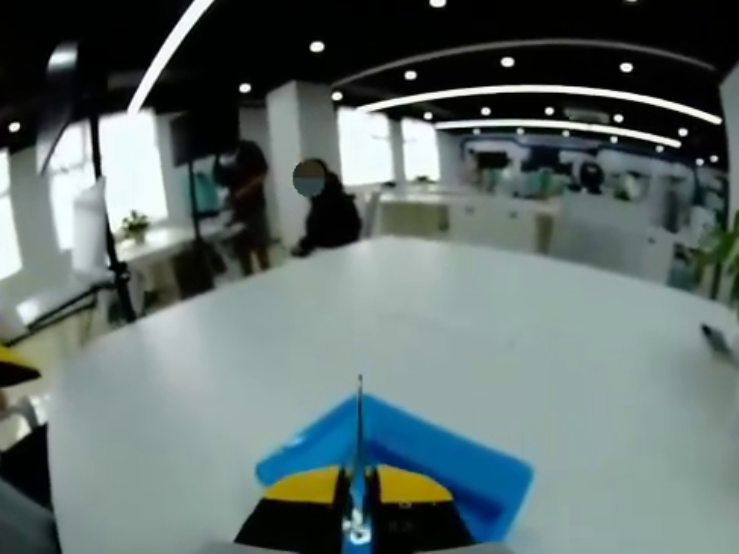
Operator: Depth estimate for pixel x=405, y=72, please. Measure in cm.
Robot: 402cm
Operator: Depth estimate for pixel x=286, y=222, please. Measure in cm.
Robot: 438cm
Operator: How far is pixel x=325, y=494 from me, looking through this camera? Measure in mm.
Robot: 75mm
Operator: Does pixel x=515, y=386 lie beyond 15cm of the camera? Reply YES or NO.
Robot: YES
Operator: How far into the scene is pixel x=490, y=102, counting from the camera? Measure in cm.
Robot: 487cm
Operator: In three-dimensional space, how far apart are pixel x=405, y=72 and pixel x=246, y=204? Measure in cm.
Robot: 330cm
